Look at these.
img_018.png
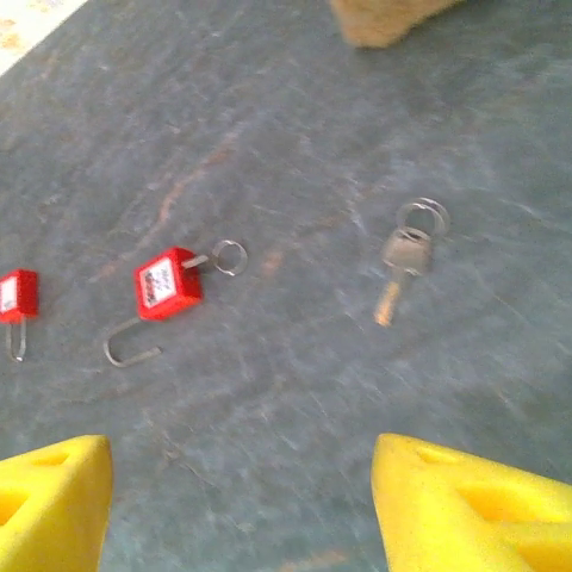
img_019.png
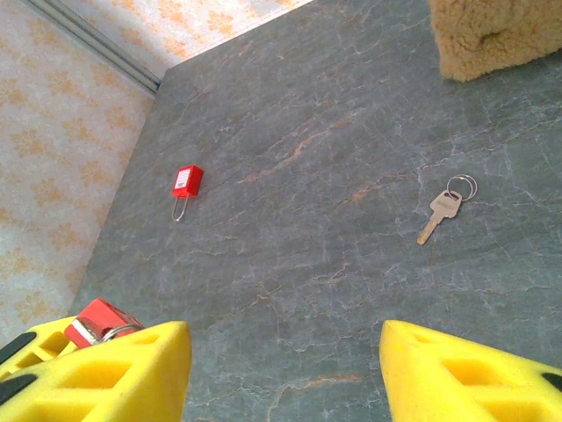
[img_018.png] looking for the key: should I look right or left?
Right

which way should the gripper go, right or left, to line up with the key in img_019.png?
Right

